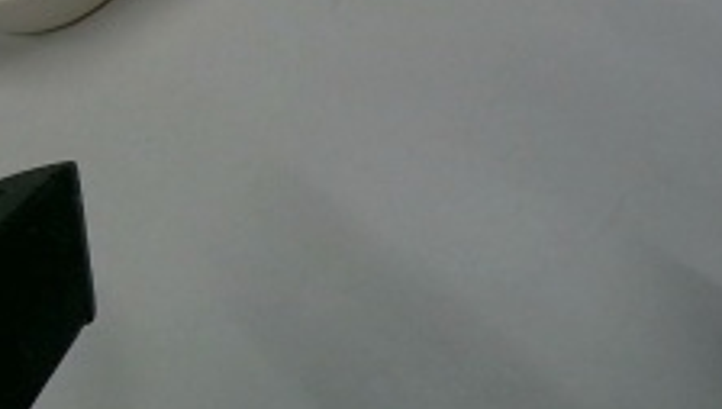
Does pixel [543, 82] fall at a range of less than 0.22 m from the camera? Yes or no? Answer: Yes
I'd like to know the distance between pixel [33, 346] and pixel [365, 352]. (in m) Answer: Approximately 0.055 m
Give the depth of pixel [559, 88] relative to the camera. (in m) Answer: Approximately 0.135 m
Tell me: pixel [462, 136] or pixel [30, 278], which is nearer the camera? Answer: Pixel [30, 278]
i need the depth for pixel [33, 346]
(in m) Answer: Approximately 0.077 m
Guess how far pixel [410, 368] is from the lens. (in m) Answer: Approximately 0.115 m
distance from camera to pixel [365, 352] (m)? Answer: Approximately 0.117 m
